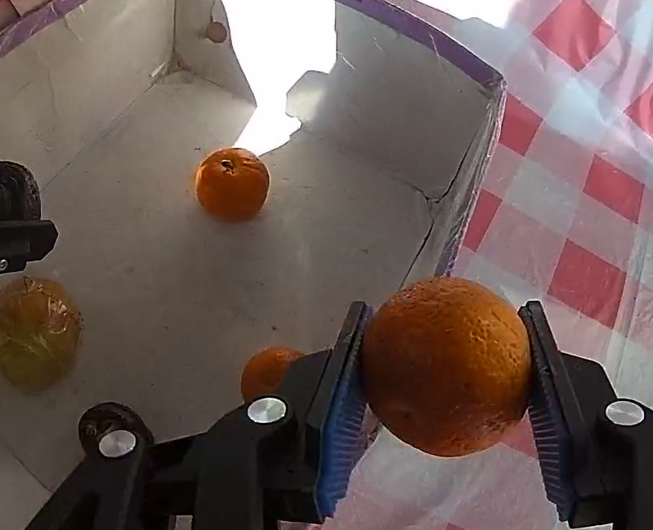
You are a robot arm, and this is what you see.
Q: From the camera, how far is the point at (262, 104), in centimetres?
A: 36.0 centimetres.
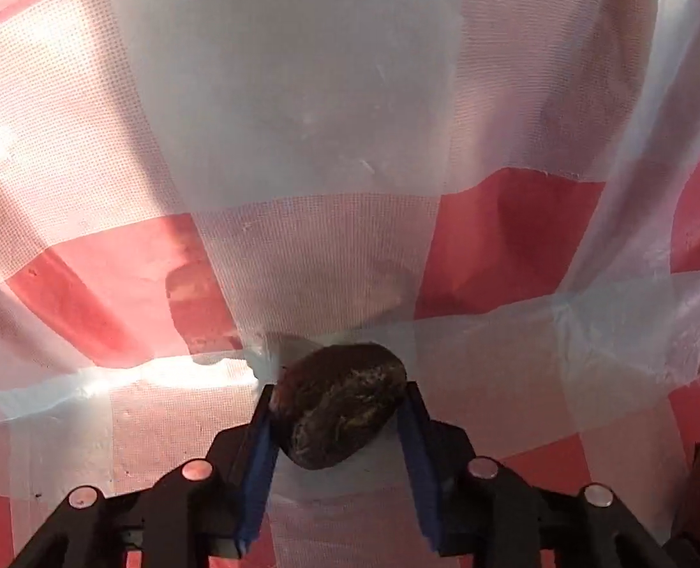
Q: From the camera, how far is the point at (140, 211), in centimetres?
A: 10.1 centimetres.
